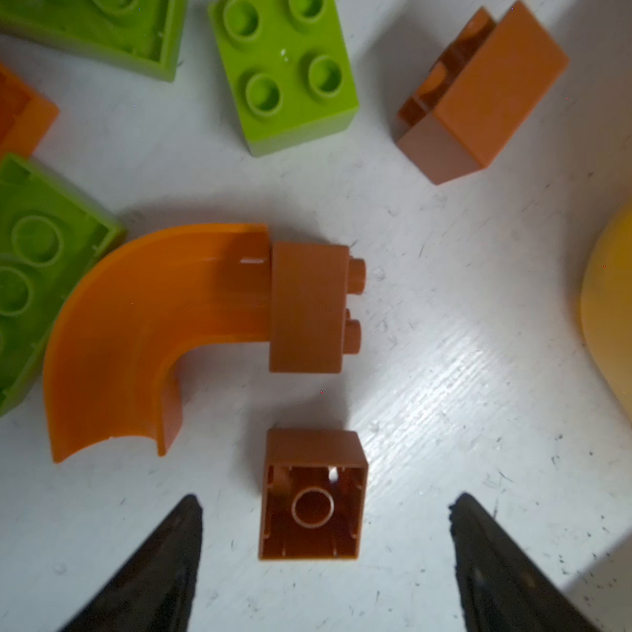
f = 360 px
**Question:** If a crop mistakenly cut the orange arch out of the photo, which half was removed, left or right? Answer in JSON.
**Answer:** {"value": "left"}

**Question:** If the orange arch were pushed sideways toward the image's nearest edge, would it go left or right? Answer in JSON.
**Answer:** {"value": "left"}

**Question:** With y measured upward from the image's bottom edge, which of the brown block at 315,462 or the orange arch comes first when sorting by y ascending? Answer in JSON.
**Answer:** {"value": "the brown block"}

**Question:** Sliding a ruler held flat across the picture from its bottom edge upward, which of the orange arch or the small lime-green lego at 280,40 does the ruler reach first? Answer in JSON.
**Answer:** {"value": "the orange arch"}

